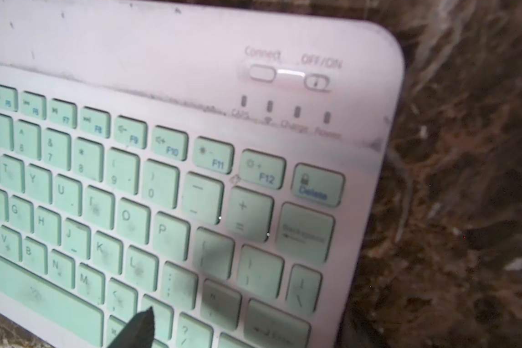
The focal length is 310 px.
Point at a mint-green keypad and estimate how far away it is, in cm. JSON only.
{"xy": [203, 189], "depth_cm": 9.6}
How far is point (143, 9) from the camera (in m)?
0.098
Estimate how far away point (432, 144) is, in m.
0.078
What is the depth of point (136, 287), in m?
0.114
